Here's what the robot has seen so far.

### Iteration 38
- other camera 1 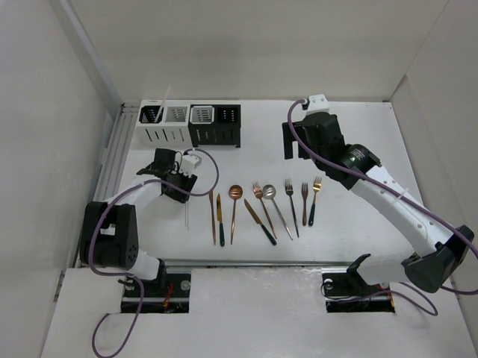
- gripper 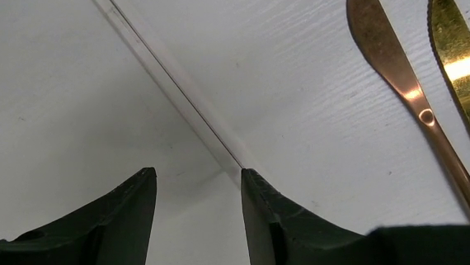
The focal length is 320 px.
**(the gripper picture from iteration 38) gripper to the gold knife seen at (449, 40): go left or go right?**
Confirmed: right.


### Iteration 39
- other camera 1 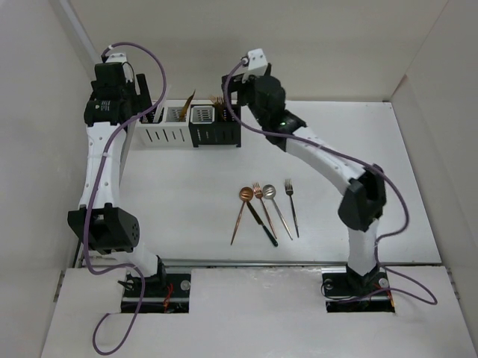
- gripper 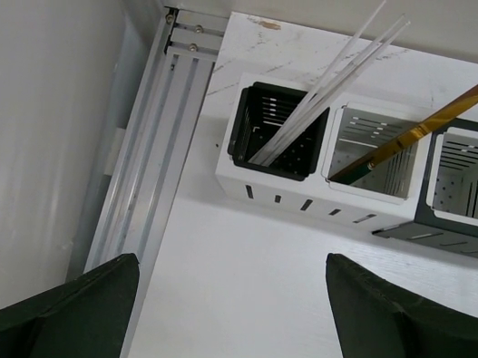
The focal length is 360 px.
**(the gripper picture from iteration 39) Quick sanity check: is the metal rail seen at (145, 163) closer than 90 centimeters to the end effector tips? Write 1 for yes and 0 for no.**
1

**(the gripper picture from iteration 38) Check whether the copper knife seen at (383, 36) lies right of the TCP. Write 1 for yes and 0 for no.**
1

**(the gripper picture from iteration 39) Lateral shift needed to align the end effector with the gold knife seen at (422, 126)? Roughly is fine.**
Something like 17 centimeters right.

